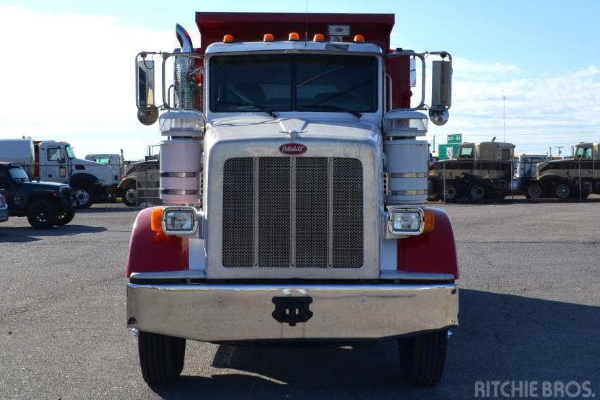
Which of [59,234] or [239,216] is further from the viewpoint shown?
[59,234]

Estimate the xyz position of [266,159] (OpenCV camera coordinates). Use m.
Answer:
(-0.23, -0.28, 5.85)

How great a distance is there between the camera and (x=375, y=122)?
7.24m

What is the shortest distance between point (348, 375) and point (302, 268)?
1292 millimetres

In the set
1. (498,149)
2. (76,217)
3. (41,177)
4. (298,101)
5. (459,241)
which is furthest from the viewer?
(498,149)

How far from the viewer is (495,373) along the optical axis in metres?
6.66

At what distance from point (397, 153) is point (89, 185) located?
2847 centimetres

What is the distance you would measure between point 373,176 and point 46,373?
3.11 metres

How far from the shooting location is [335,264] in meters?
5.92

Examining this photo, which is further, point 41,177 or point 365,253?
point 41,177

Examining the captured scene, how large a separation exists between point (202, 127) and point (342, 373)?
7.52 ft

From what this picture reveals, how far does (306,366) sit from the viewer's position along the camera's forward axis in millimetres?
7060

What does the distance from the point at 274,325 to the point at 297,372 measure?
1.36 m

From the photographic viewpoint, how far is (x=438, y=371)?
623 cm

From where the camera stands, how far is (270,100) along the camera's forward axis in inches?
287

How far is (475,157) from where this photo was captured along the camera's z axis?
1584 inches

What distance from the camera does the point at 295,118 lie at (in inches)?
270

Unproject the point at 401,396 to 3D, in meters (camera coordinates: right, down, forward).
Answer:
(0.74, 1.42, 6.06)

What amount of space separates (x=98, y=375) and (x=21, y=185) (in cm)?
1773

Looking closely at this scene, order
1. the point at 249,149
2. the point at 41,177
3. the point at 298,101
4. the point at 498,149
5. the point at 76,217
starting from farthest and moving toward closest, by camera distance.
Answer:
the point at 498,149, the point at 41,177, the point at 76,217, the point at 298,101, the point at 249,149

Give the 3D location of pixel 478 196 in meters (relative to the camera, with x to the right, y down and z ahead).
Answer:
(8.15, -0.14, 38.29)

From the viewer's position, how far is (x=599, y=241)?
17.6 meters
